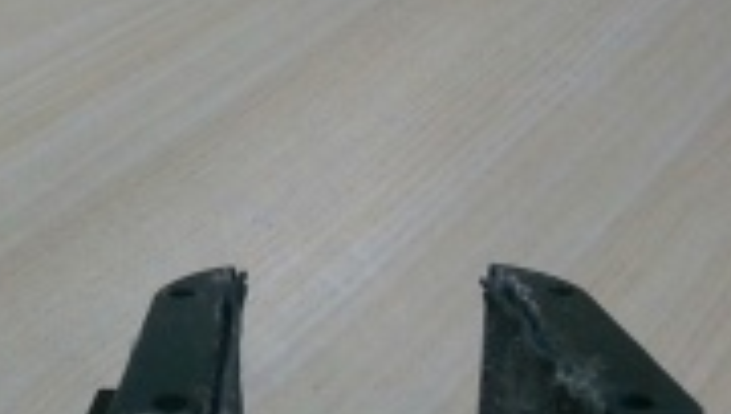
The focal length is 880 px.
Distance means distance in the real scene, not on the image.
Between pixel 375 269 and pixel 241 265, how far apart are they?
2.8cm

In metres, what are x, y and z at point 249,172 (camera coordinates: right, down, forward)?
(-0.026, -0.007, 0.195)

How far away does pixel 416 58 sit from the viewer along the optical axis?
0.748 feet

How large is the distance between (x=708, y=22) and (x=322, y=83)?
0.12 m

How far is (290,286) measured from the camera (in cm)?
17.9

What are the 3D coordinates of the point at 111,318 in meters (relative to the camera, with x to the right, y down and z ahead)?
(-0.049, 0.022, 0.166)

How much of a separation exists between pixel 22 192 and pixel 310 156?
63mm

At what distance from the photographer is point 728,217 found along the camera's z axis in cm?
21.4

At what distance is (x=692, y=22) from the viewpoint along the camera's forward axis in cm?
25.7

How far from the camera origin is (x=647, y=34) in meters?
0.25

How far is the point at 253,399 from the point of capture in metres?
0.16

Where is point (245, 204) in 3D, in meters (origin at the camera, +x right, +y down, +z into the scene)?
(-0.026, 0.000, 0.190)

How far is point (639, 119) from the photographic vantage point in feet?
0.75

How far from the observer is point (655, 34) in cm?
25.1

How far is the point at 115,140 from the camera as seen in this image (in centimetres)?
19.3

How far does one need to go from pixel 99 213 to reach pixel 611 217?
4.52 inches

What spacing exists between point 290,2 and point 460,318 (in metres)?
0.10

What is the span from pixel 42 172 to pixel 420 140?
86 mm
